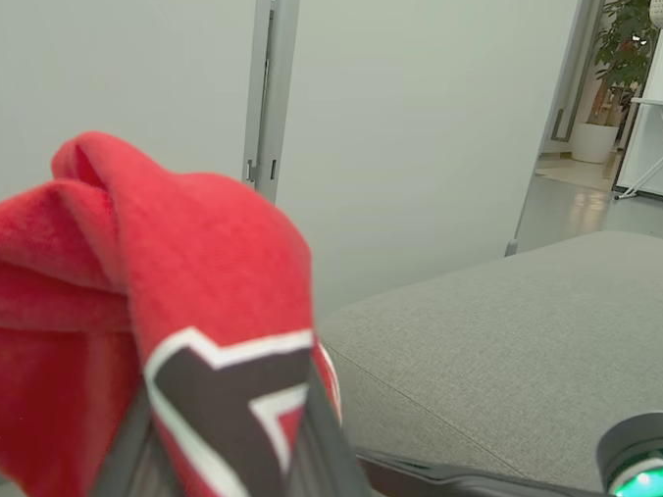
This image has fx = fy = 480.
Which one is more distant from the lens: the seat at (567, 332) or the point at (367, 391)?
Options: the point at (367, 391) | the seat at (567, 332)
the seat at (567, 332)

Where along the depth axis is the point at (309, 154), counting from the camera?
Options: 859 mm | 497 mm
859 mm

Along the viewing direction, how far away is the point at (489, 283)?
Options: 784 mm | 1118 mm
784 mm

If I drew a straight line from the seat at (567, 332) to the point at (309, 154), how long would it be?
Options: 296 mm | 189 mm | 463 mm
463 mm

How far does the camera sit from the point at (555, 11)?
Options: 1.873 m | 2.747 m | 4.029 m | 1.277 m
1.277 m

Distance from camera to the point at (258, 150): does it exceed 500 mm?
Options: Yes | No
Yes

